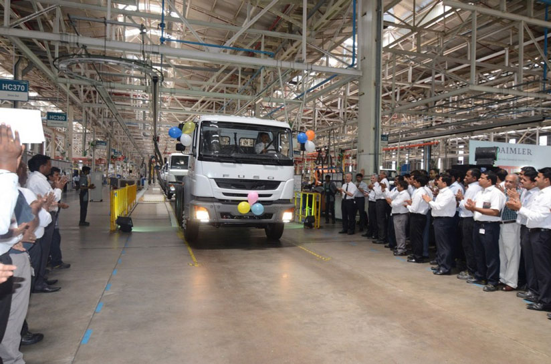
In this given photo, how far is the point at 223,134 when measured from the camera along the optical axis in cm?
782

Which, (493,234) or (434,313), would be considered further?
(493,234)

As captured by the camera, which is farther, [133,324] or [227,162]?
[227,162]

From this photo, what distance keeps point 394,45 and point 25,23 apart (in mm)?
13723

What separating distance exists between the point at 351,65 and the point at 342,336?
9343 millimetres

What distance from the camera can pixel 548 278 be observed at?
4480 millimetres

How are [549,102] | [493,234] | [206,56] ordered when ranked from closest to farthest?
[493,234], [206,56], [549,102]

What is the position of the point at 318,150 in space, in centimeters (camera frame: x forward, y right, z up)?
(2042, 241, 176)

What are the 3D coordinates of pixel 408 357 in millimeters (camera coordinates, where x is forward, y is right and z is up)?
(3311, 1210, -1595)

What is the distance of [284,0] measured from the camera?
11.0 m

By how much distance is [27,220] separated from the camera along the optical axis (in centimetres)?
246

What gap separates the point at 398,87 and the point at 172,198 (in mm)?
14035

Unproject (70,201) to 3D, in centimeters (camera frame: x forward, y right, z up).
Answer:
(1981, -1112, -105)

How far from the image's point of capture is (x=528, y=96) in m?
11.9

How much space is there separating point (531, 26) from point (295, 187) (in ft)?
33.5

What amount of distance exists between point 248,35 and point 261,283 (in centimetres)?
1151

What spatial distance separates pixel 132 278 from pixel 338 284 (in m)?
3.14

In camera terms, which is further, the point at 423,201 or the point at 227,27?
the point at 227,27

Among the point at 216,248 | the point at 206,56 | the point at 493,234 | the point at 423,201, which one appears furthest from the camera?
the point at 206,56

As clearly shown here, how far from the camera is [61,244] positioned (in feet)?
26.9

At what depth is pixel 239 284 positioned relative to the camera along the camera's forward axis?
542 centimetres

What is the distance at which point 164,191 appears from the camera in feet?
77.5

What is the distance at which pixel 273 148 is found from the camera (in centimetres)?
801
